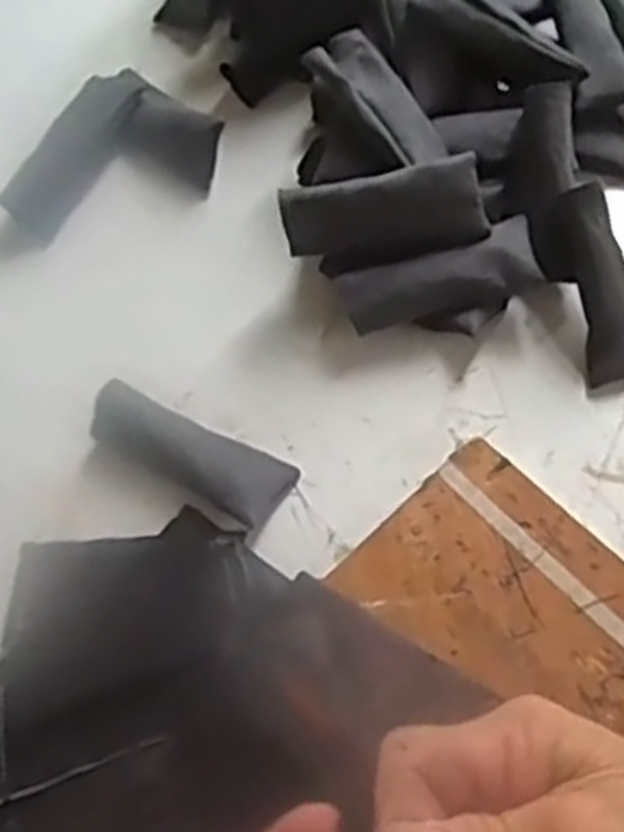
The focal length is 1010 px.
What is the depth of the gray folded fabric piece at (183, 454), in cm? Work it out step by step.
Edge pixels: (94, 407), (282, 501)
Actual size ≈ 10.7 cm
Size in pixels = √((282 − 94)² + (501 − 407)²) = 210 px
Distance = focal length × actual size / size in pixels = 1010 × 10.7 / 210 = 51.5 cm
